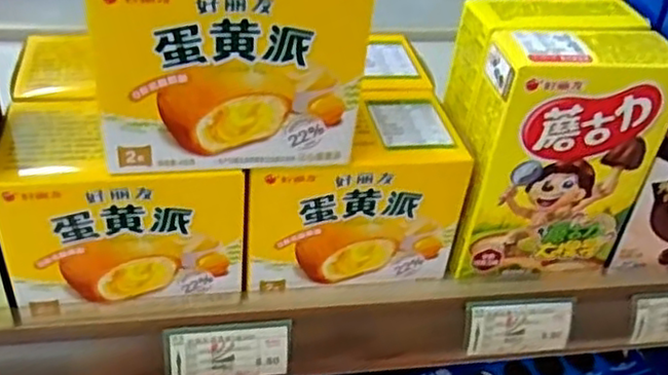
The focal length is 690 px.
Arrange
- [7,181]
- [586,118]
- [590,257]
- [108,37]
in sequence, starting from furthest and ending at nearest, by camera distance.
[590,257] → [586,118] → [7,181] → [108,37]

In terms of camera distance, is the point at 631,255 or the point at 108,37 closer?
the point at 108,37

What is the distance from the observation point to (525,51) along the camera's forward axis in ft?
0.995

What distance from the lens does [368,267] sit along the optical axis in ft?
1.180

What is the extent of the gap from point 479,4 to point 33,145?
0.222 meters

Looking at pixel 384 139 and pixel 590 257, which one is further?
pixel 590 257

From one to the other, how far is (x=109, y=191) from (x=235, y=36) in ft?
0.293

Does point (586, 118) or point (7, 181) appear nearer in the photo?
point (7, 181)

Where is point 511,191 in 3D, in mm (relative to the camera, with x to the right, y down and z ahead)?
(87, 2, 341)

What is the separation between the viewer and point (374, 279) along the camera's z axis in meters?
0.365

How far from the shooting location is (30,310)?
12.85 inches

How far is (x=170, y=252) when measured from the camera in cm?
32.2

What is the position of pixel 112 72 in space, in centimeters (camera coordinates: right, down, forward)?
(-8.4, -4.4, 26.0)

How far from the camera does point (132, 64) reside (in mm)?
259

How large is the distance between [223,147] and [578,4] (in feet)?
0.641

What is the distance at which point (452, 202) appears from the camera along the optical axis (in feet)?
1.125

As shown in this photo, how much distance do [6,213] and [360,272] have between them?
0.564ft

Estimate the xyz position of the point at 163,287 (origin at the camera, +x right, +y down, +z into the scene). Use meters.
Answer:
(-0.083, 0.048, 0.334)

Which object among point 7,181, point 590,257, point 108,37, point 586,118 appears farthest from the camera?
point 590,257

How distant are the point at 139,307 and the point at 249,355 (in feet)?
0.198

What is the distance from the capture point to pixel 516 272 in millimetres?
377

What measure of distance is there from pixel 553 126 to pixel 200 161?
6.34 inches

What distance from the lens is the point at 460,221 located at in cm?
35.2
